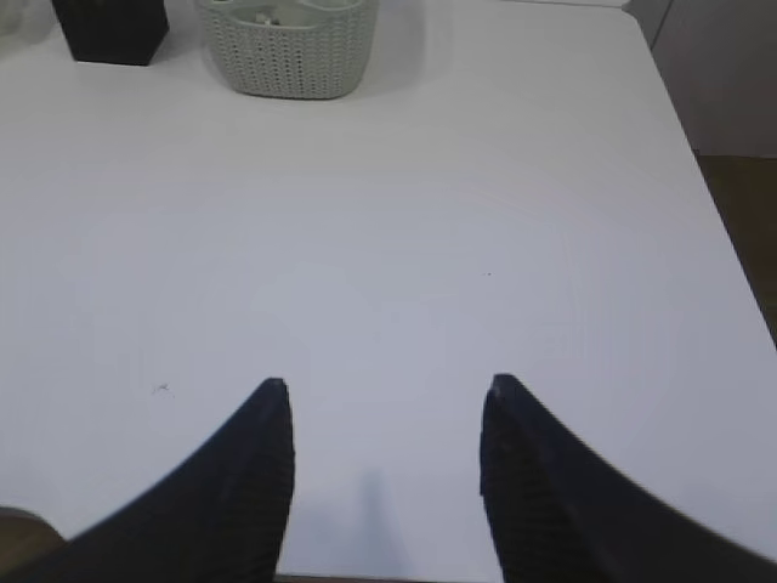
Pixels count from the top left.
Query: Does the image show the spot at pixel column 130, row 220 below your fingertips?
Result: no
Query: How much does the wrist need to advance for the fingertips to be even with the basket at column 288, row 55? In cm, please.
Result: roughly 42.7 centimetres
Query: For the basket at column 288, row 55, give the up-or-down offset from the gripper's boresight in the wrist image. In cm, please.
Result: 2.9 centimetres up
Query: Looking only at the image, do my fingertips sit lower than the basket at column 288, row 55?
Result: yes
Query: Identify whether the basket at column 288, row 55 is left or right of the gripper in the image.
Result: left
